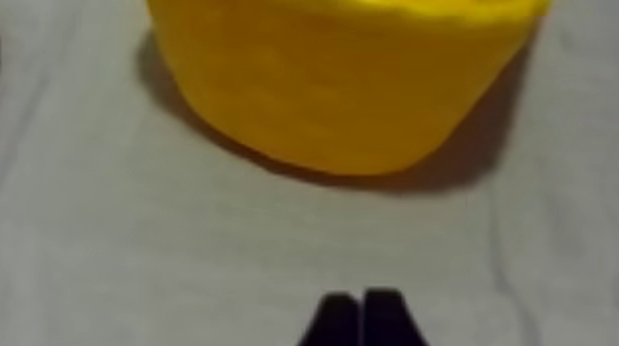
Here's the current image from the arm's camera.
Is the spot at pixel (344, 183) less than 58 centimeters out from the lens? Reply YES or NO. YES
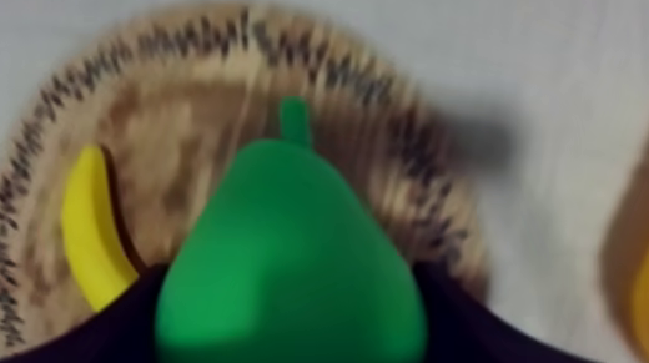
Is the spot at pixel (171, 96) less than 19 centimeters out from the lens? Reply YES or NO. NO
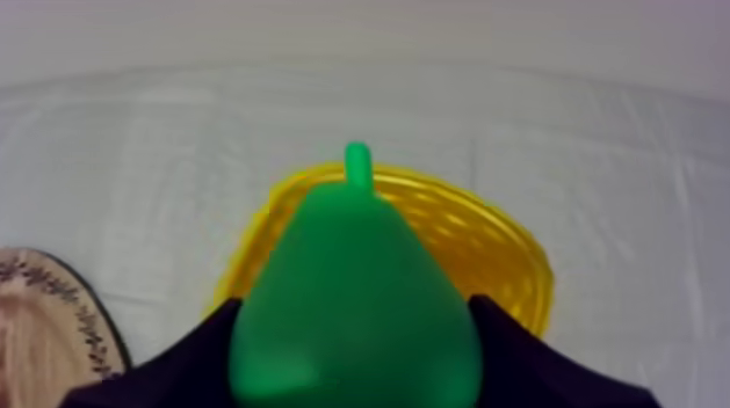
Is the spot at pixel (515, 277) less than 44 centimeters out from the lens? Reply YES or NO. YES
